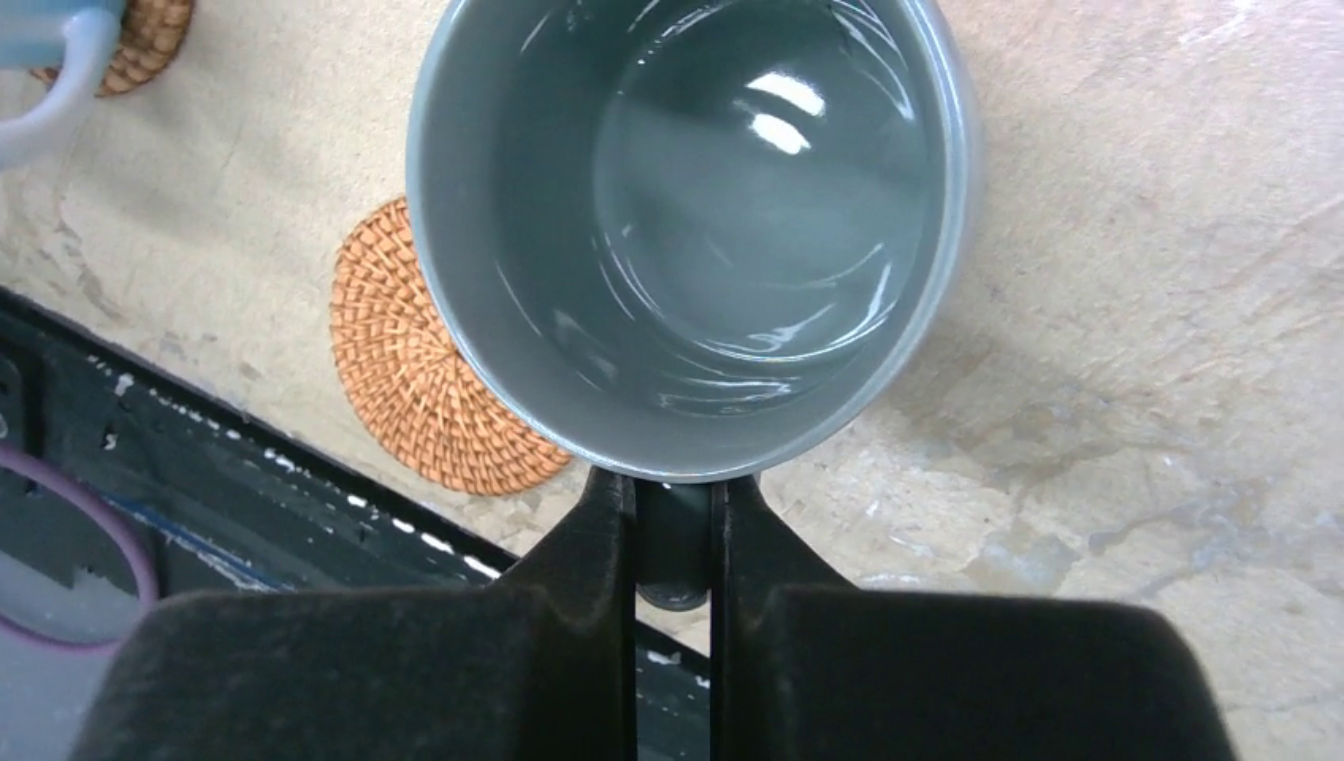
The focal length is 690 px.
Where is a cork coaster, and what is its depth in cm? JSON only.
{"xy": [427, 408], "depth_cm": 23.5}
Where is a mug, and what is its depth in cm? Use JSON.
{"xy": [57, 32], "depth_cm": 19.1}
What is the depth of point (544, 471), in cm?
22.9
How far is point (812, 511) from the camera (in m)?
0.211
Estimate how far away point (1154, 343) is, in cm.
17.0
